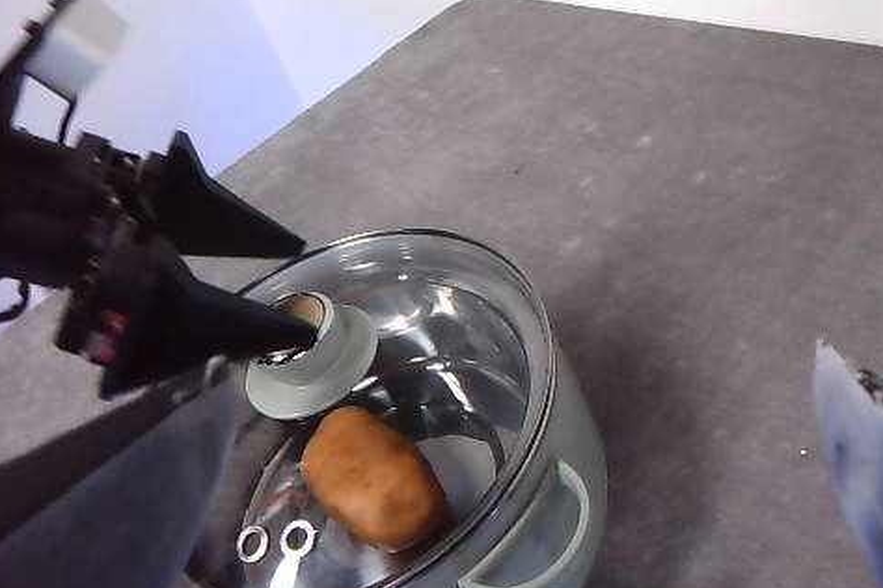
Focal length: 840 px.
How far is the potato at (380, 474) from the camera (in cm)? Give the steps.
Real size ≈ 5.6 cm
Endpoints: (331, 514), (416, 446)
Size in pixels = sqrt((416 - 331)^2 + (514 - 446)^2) = 109 px
Distance from the camera = focal length * real size / size in pixels = 840 * 5.6 / 109 = 43.2 cm
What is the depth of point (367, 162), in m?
0.888
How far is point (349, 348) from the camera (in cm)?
43.4
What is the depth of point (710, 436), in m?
0.530
